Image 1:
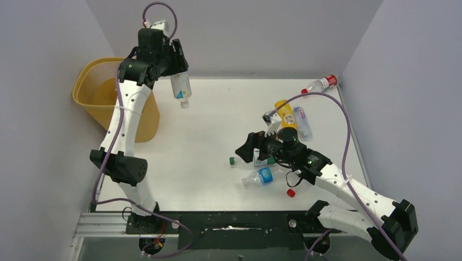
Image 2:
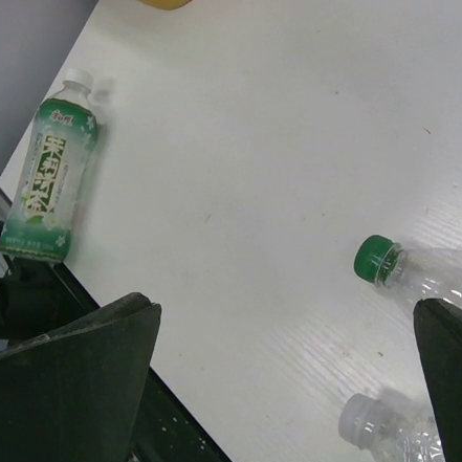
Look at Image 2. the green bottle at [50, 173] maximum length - 21.2 cm
